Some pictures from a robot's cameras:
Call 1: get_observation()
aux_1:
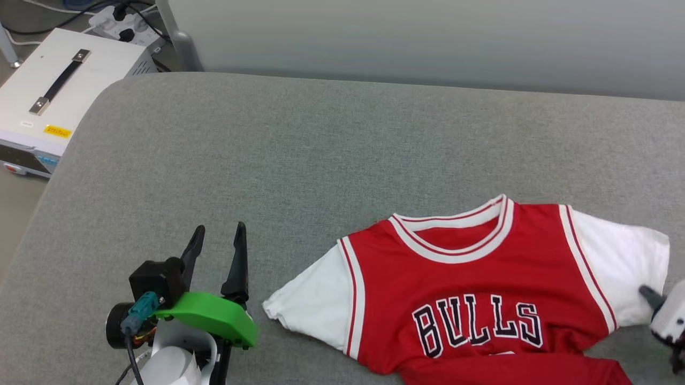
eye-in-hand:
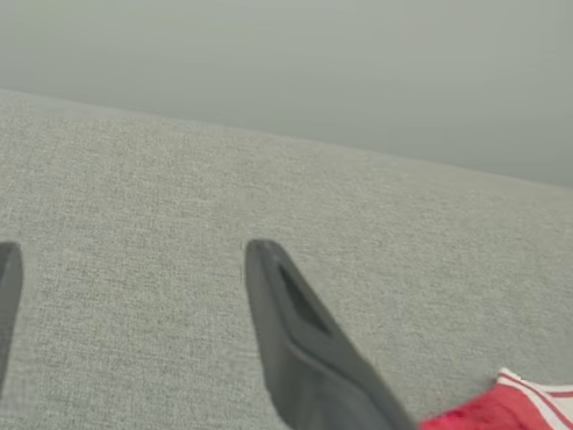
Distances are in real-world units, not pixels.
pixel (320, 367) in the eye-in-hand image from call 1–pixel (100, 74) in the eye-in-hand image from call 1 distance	0.62 m
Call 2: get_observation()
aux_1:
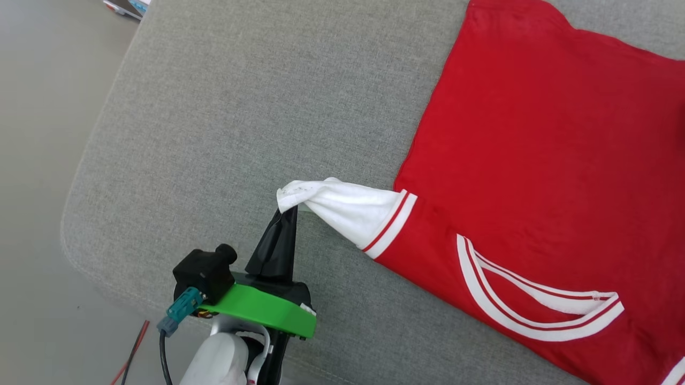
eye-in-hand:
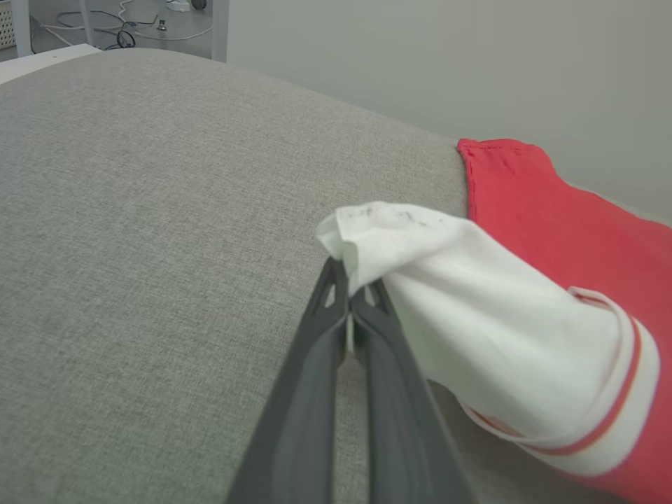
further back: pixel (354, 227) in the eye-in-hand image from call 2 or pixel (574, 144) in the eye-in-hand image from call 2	pixel (574, 144) in the eye-in-hand image from call 2
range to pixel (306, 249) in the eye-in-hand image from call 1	0.33 m
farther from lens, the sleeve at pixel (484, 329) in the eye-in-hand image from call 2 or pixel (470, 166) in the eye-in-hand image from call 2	pixel (470, 166) in the eye-in-hand image from call 2
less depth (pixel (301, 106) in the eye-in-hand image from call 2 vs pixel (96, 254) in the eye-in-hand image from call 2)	pixel (96, 254) in the eye-in-hand image from call 2
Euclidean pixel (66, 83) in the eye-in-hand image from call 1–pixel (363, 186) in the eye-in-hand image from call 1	0.40 m
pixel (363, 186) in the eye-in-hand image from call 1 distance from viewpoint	0.42 m
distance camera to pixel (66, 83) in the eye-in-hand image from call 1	0.64 m
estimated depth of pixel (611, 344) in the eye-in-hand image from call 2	0.11 m
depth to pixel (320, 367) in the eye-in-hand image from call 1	0.08 m
